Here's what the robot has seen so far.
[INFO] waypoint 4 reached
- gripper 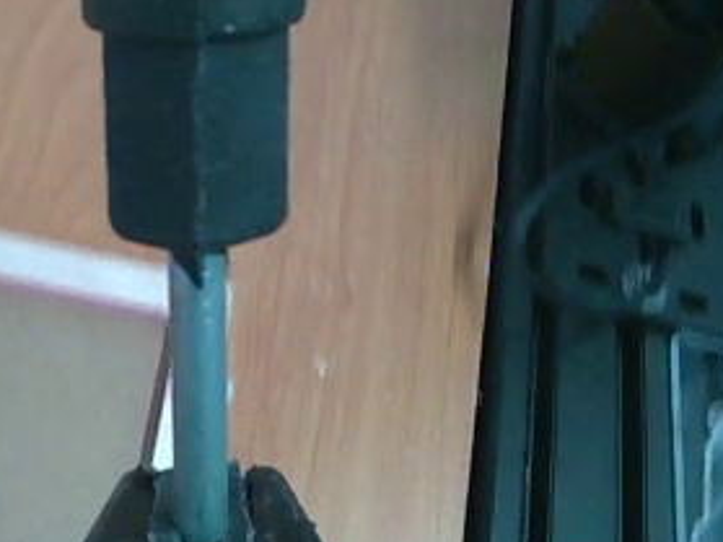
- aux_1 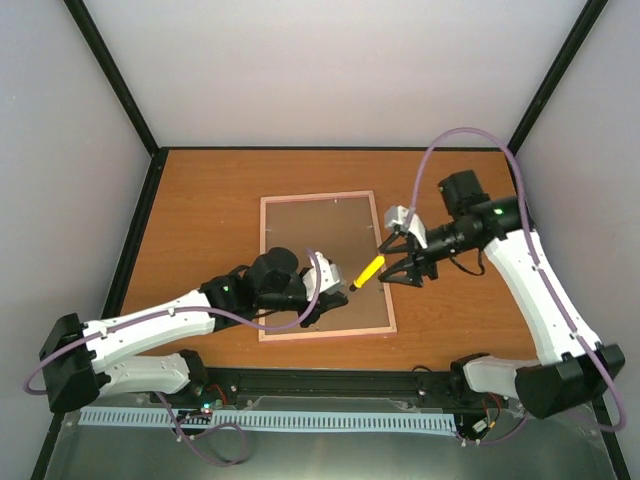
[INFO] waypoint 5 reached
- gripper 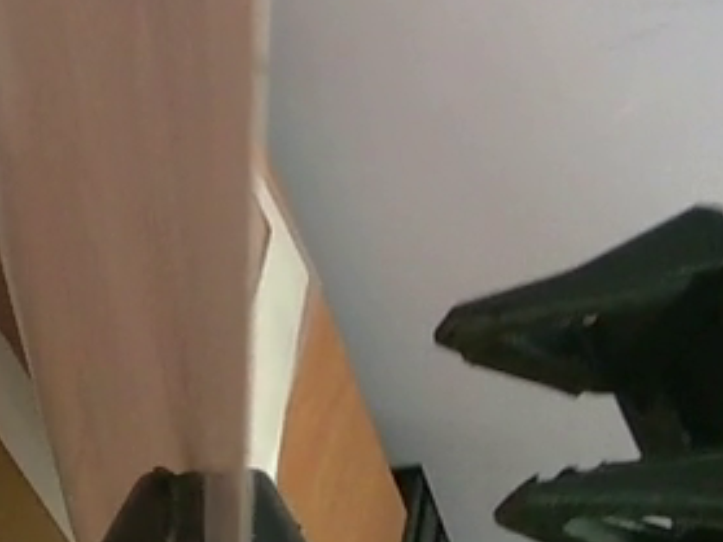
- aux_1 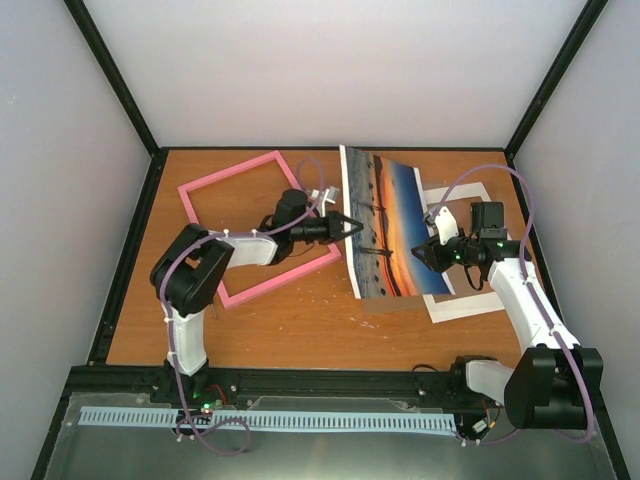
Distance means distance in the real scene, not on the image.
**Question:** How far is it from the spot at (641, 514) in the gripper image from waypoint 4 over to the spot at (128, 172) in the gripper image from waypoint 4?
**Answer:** That's roughly 29.8 centimeters.

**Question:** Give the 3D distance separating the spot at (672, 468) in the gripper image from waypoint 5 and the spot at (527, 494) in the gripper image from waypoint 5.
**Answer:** I get 3.2 centimeters.

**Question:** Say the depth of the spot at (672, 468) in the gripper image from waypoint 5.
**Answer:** About 24.1 centimeters from the camera.

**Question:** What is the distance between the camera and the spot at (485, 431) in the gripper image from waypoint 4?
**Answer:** Its depth is about 34.0 centimeters.

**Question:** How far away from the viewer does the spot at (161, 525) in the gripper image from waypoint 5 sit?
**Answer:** Somewhere near 8.1 centimeters.

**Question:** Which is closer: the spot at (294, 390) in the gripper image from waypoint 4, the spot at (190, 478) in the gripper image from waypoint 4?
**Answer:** The spot at (190, 478) in the gripper image from waypoint 4, I think.

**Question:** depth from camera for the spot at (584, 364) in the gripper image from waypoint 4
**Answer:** Roughly 35.8 centimeters.

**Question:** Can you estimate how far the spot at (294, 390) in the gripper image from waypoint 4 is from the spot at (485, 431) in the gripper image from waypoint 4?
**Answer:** About 6.3 centimeters apart.

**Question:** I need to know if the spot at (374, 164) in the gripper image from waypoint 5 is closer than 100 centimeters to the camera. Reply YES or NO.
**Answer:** YES

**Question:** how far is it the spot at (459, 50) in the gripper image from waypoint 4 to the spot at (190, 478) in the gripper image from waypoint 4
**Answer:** That's roughly 36.0 centimeters.

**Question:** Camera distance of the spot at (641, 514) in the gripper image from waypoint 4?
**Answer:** About 33.6 centimeters.

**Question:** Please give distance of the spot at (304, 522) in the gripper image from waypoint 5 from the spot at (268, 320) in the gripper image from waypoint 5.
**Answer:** It comes to 10.0 centimeters.

